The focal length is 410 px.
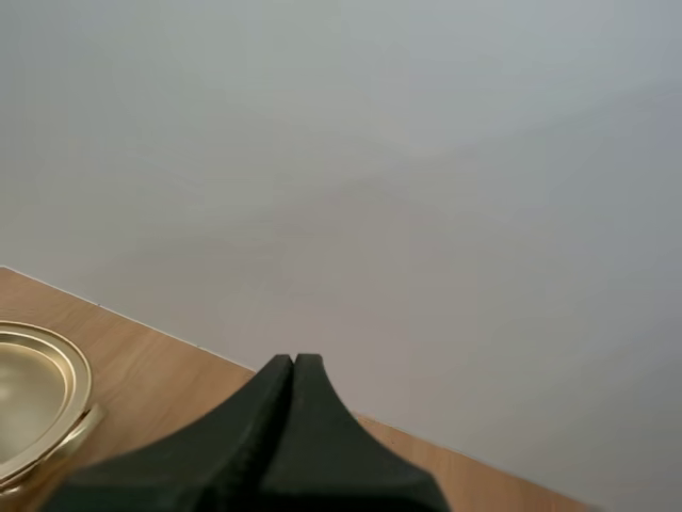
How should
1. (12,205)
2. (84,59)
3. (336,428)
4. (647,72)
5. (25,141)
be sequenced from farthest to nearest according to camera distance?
(12,205) → (25,141) → (84,59) → (647,72) → (336,428)

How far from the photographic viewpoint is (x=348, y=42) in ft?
1.130

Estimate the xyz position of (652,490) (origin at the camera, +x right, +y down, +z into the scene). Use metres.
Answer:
(0.345, 0.257, 0.458)

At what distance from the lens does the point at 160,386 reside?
44.0cm

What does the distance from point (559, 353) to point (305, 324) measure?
268 millimetres

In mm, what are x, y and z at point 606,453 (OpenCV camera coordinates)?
(291, 214, 452)

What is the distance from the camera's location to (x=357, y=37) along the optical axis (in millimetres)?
342

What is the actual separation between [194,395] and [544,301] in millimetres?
374

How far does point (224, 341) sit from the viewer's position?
49.7 centimetres

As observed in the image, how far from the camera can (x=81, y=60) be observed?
0.396 meters

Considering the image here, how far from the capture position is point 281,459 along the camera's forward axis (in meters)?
0.061

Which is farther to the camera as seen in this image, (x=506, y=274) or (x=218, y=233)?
(x=218, y=233)

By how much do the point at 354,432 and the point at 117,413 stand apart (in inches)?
16.14

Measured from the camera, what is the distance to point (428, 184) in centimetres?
37.7

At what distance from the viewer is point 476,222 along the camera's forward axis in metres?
0.382

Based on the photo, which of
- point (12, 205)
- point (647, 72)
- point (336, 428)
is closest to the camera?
point (336, 428)

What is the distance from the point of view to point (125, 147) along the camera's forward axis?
0.424 m

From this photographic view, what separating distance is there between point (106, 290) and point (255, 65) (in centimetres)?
33.0

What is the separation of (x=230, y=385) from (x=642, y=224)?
0.442 meters

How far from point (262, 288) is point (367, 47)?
0.262 m

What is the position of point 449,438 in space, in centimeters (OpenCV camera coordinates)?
(12.5, 21.1, 48.6)

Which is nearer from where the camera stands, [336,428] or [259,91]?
[336,428]

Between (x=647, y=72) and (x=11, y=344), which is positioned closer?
(x=647, y=72)
